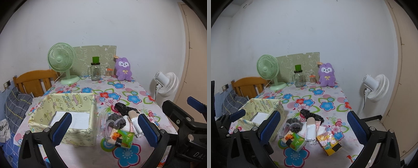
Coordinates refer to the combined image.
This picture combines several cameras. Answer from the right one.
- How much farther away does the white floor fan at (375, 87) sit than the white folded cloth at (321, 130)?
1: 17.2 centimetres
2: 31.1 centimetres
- 2
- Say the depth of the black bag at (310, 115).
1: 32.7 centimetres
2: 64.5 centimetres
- 1
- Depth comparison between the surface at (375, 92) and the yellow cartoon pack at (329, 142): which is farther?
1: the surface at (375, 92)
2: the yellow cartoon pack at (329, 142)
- 1
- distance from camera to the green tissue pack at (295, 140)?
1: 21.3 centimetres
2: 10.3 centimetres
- 1
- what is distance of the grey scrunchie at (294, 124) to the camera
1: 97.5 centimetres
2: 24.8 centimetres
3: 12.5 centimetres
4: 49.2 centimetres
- 2
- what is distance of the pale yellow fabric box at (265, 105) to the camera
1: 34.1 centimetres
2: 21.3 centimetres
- 1
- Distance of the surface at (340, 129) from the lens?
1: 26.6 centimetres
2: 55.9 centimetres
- 1
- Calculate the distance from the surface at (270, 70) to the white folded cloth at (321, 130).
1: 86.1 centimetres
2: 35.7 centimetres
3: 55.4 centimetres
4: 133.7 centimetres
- 3
